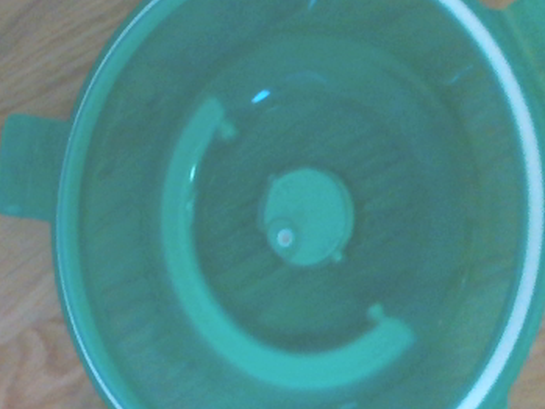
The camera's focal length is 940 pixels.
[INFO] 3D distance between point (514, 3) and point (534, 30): 1.0 centimetres
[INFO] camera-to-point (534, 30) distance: 26.8 centimetres
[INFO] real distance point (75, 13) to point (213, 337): 13.5 centimetres
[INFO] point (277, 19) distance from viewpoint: 28.6 centimetres
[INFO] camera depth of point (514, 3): 27.1 centimetres
